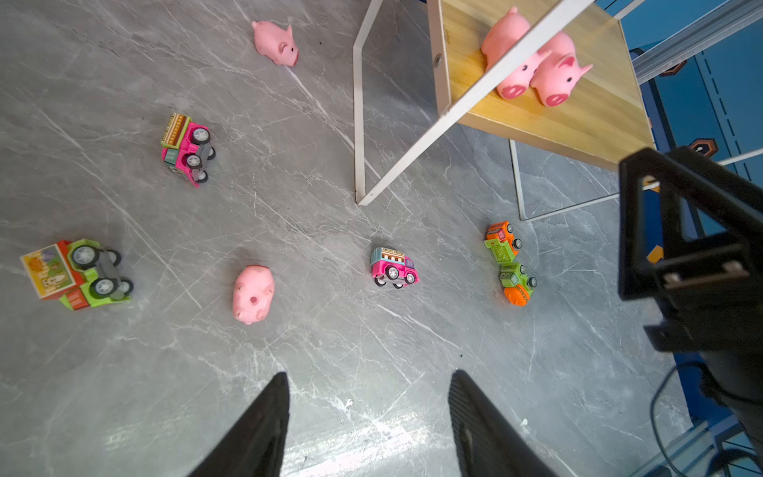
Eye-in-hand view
<question>Estimate the distance that separates the pink pig at column 274, row 40 and the pink car at column 393, row 269. [m]</question>
<answer>0.25</answer>
<question>Is the pink pig at column 274, row 40's width bigger than 0.08 m?</question>
<answer>No.</answer>
<question>open gripper how much for the pink car at column 393, row 269? [m]</question>
<answer>0.03</answer>
<question>I'd like the real length of the pink car at column 393, row 269, please. [m]</question>
<answer>0.05</answer>
<question>Along the viewing direction, how far away is the pink pig at column 274, row 40? [m]</question>
<answer>0.28</answer>
<question>I want to know how far the pink car at column 393, row 269 is from the camera. [m]</question>
<answer>0.27</answer>
